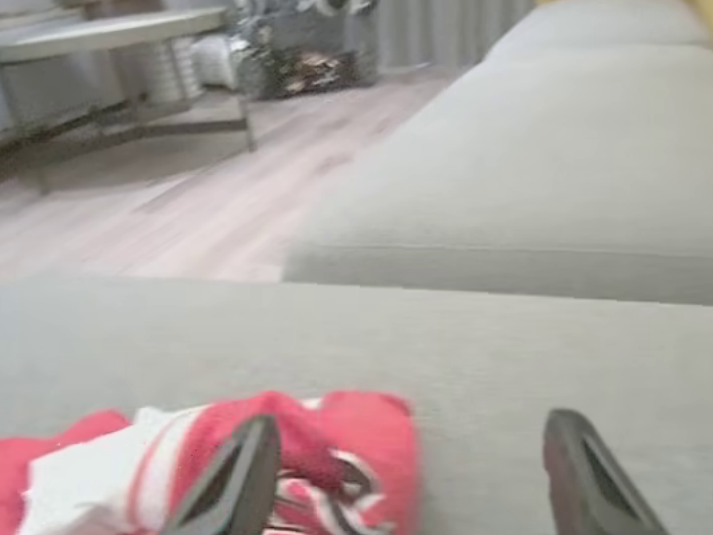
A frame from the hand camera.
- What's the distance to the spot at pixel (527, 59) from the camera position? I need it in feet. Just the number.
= 4.6
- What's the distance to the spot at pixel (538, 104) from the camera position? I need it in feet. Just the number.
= 3.4
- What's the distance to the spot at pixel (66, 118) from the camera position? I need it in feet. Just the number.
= 9.5
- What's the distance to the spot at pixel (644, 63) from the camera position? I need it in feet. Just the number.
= 4.1
